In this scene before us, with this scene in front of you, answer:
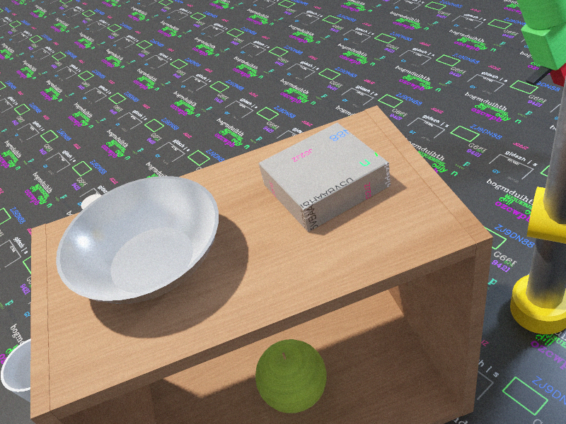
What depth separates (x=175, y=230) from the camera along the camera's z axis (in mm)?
481

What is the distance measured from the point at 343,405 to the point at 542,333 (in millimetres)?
247

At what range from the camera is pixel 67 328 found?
0.431 meters

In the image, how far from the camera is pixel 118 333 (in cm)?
41.9

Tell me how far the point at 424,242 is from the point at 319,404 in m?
0.294

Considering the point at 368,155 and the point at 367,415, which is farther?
the point at 367,415

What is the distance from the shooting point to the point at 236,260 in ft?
1.473

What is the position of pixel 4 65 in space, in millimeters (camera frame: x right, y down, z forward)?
(-718, -379, 1459)

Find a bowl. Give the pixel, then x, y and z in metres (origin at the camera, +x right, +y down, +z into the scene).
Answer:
[138, 240], at (-0.123, 0.024, 0.480)

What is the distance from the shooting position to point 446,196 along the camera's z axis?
456 mm

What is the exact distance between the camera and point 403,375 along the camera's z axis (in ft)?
2.113

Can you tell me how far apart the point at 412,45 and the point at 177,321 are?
927mm

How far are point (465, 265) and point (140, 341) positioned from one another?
0.847 ft

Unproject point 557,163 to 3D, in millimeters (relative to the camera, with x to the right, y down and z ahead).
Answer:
(239, -42, 493)

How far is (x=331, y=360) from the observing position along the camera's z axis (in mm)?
674

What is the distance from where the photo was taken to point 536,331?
0.659 meters

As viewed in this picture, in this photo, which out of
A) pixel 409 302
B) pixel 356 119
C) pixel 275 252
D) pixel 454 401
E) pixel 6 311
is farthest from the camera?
pixel 6 311

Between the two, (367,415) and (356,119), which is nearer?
(356,119)
